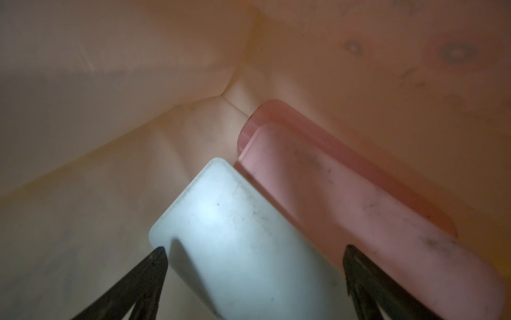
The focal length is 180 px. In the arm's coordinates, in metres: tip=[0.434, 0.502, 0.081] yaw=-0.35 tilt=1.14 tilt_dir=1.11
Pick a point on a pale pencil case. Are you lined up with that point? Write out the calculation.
Pale pencil case: at (243, 235)
Spot straight below the gripper: (248, 263)
Gap right in the picture ≈ -0.005 m
Gap up in the picture ≈ 0.013 m
Picture right, in the arm's axes = (cos(yaw), sin(yaw)) = (cos(-0.35), sin(-0.35)) = (0.939, -0.343)
Picture up, in the arm's axes = (-sin(yaw), cos(yaw)) = (0.343, 0.939)
Move = gap right × picture right + gap up × picture up = -0.005 × (0.939, -0.343) + 0.013 × (0.343, 0.939) = (0.000, 0.014) m
Goal = tip + move = (0.434, 0.502) + (0.000, 0.014) = (0.434, 0.516) m
Distance to move = √(0.000² + 0.014²) = 0.014 m
Lined up (within 0.02 m)? 0.014 < 0.02, so yes
